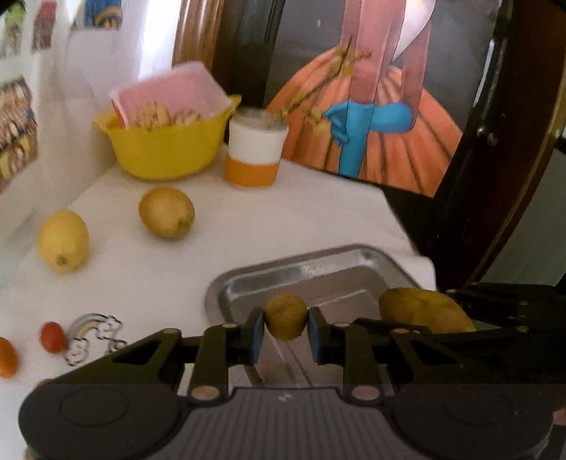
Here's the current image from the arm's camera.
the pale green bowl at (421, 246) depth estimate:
not found
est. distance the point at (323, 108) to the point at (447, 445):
0.721 meters
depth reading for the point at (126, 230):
0.269 meters
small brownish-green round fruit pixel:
(285, 316)
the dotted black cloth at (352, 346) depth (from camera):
not visible
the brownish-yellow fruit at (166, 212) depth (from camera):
0.245 meters
